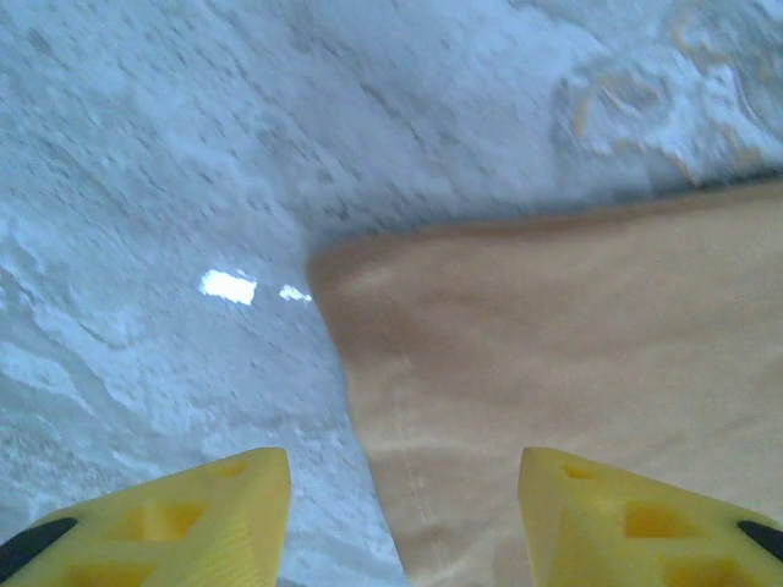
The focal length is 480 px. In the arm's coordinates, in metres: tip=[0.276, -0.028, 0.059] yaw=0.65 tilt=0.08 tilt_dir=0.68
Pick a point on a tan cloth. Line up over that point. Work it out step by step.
Tan cloth: pixel (613, 336)
Spot straight below the gripper: (391, 352)
Gap right in the image ≈ 0.065 m
Gap up in the image ≈ 0.000 m
Image right, in the arm's axes = (cos(yaw), sin(yaw)) = (cos(0.65), sin(0.65)) = (0.796, 0.605)
Image up, in the arm's axes = (-sin(yaw), cos(yaw)) = (-0.605, 0.796)
Move = gap right × image right + gap up × image up = 0.065 × (0.796, 0.605) + 0.000 × (-0.605, 0.796) = (0.052, 0.039) m
Goal = tip + move = (0.276, -0.028) + (0.052, 0.039) = (0.328, 0.011) m
Distance to move = √(0.052² + 0.039²) = 0.065 m
Already lined up (within 0.02 m)? 0.065 ≥ 0.02, so no
